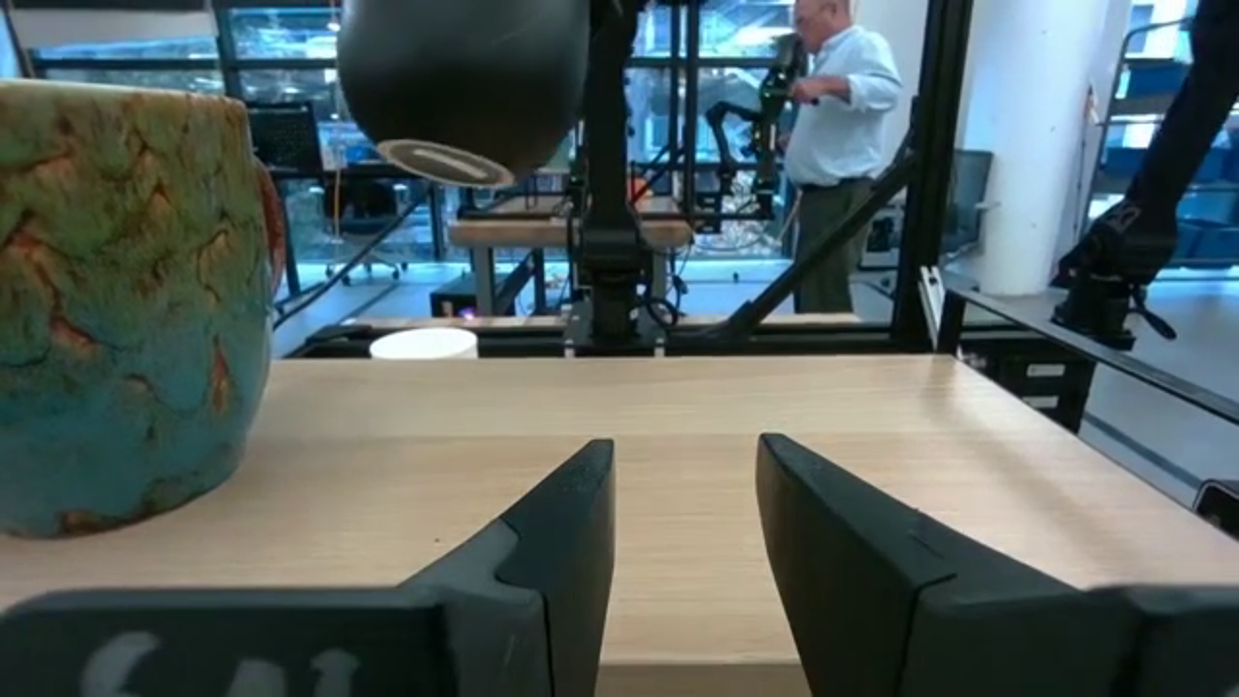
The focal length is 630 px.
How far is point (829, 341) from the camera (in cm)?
78.7
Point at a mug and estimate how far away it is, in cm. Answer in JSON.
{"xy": [140, 202], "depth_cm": 15.0}
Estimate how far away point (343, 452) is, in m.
0.223
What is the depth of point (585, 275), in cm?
74.4
